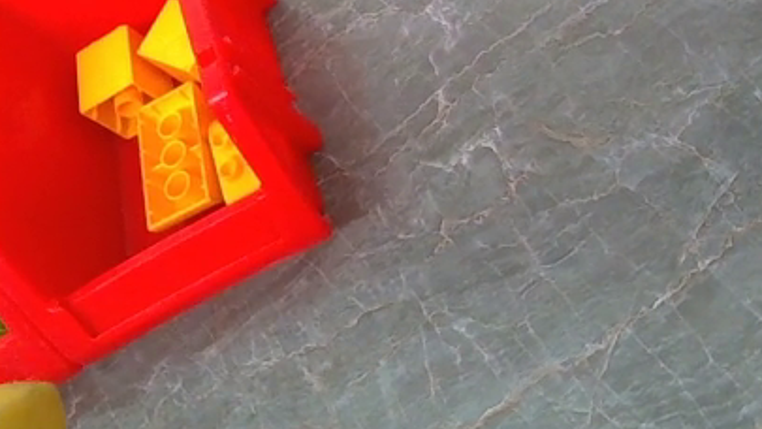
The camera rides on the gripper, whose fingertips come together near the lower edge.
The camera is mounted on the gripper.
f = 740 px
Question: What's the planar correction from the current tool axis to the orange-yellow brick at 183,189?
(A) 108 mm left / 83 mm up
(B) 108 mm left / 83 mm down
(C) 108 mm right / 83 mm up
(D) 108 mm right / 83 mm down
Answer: B

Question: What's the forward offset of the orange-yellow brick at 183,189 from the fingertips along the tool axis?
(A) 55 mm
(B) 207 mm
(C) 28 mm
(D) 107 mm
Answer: B

